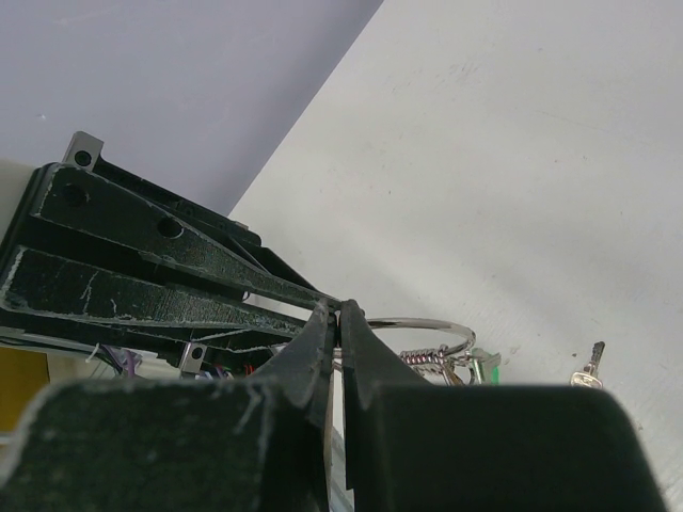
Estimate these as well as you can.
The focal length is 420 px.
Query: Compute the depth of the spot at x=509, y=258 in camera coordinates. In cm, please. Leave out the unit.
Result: 44.5
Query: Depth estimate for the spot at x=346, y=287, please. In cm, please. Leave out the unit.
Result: 56.0
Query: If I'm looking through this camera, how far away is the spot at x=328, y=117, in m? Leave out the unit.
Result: 0.715
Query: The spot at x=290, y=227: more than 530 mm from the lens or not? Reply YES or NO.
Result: YES
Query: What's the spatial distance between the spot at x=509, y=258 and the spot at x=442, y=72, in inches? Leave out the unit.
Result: 12.3
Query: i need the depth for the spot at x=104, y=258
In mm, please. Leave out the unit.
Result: 151
